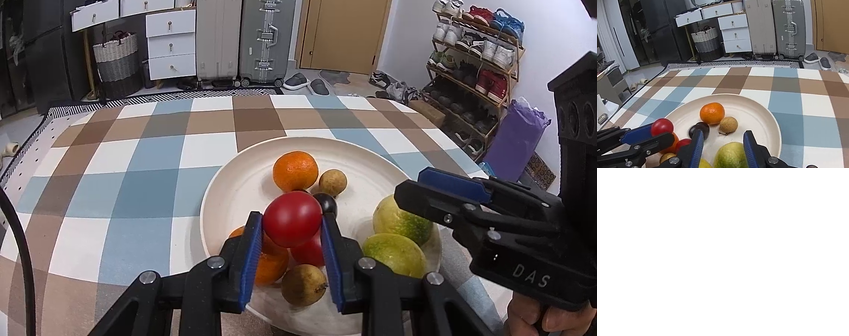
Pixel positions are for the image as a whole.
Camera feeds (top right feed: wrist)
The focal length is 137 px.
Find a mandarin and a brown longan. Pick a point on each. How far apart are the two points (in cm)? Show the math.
Mandarin: at (712, 114), depth ≈ 23.4 cm
Brown longan: at (728, 124), depth ≈ 21.8 cm
Gap in the image plane ≈ 3.1 cm
Depth gap = 23.4 - 21.8 = 1.6 cm
Distance = √(gap in the image plane² + depth gap²) = √(3.1² + 1.6²) = 3.5 cm
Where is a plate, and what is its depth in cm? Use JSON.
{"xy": [756, 121], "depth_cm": 23.0}
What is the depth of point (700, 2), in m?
1.817
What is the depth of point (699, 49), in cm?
202.0
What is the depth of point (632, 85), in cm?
192.3
